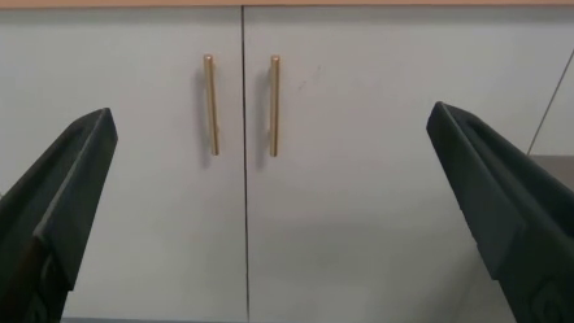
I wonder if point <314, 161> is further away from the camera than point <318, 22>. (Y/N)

Y

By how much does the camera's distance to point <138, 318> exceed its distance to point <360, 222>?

14.8 centimetres

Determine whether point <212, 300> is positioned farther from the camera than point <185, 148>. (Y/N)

Y

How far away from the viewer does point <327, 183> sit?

62.0 centimetres

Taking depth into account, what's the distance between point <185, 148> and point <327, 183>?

20.9 centimetres

